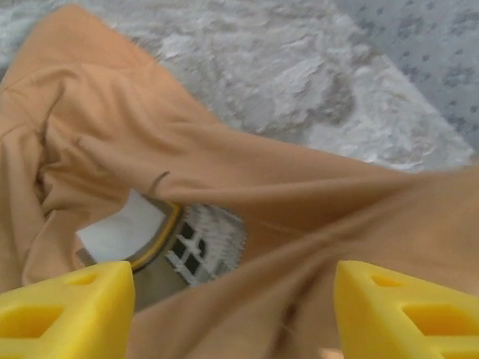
Query: How deep is the white neck tag located at [116, 231] relative to the fingertips, in the gripper's pointing direction?
1) 26.2 cm
2) 10.6 cm
3) 16.7 cm
Result: 3
Query: What's the horizontal offset of the white neck tag located at [116, 231] from the tool tip in this view?
1) left: 8.7 cm
2) right: 8.7 cm
Result: 1
